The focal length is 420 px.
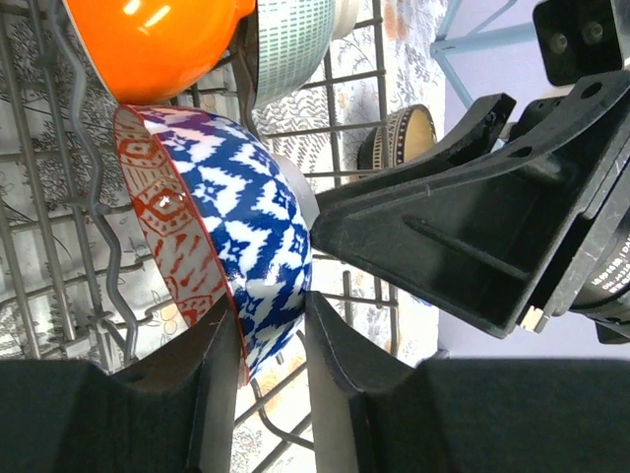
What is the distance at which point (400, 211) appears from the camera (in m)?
0.159

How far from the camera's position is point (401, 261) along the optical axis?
163 mm

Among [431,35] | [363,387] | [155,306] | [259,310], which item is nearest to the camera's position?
[363,387]

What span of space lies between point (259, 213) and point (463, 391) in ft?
0.324

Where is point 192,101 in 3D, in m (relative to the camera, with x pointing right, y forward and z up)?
(-0.074, 0.249, 0.081)

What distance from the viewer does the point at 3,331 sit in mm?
165

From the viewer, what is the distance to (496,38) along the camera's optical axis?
1.567 feet

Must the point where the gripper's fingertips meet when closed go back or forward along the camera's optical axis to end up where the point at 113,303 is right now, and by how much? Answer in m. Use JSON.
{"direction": "forward", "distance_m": 0.046}

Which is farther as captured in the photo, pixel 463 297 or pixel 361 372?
pixel 463 297

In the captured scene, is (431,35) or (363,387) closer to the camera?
(363,387)

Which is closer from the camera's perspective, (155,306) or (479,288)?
(479,288)

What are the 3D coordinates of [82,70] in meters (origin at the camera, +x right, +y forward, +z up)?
(-0.073, 0.127, 0.052)

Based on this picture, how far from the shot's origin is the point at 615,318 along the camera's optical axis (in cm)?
20.7

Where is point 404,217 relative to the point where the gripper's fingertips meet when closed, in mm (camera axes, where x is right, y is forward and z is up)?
(47, 11, 27)

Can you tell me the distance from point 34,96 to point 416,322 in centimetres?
58.3

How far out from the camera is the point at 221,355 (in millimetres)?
85

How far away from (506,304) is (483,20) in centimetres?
48.9

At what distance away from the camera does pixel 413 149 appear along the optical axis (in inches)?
16.49

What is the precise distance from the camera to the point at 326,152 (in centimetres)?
39.3

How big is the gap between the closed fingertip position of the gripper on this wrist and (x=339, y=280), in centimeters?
28.0

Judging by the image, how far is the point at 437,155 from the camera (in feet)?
0.654

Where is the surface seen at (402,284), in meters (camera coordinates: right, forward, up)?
(0.032, 0.162, -0.018)

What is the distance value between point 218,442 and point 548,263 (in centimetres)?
13.4

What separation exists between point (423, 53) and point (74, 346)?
1.952ft

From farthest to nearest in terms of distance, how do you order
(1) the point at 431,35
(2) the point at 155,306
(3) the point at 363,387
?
(1) the point at 431,35 → (2) the point at 155,306 → (3) the point at 363,387

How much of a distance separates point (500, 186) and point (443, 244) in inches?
1.18

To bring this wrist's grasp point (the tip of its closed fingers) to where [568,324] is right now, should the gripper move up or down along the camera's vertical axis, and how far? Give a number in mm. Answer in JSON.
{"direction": "down", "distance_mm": 124}
